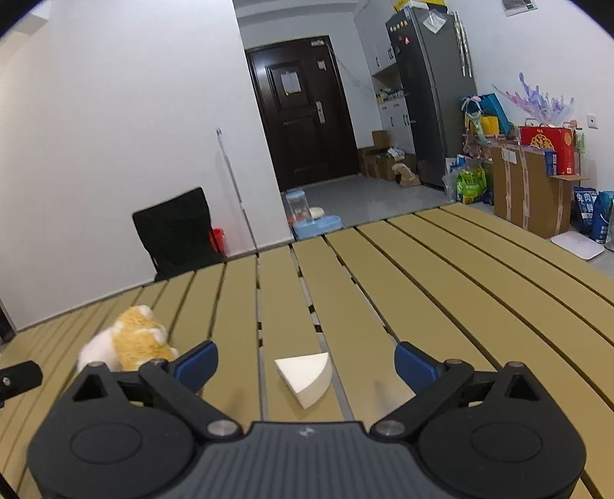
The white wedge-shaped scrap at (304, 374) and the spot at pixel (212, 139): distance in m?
1.59
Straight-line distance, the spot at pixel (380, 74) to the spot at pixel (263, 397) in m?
4.23
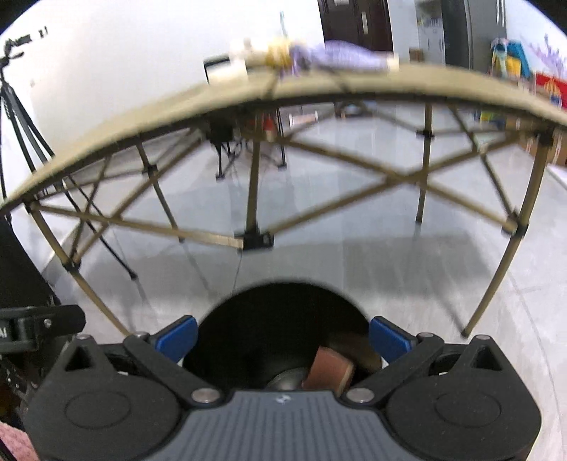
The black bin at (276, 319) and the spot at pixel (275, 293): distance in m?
0.05
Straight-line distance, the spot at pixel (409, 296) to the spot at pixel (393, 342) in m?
0.57
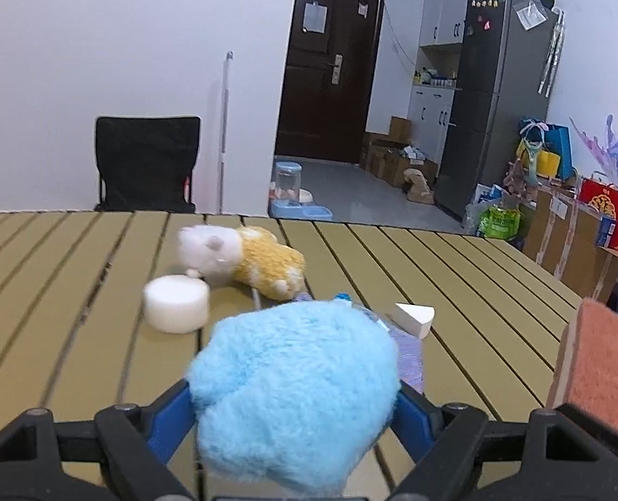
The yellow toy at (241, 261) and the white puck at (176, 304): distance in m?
0.09
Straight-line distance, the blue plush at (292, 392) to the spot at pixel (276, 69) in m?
1.79
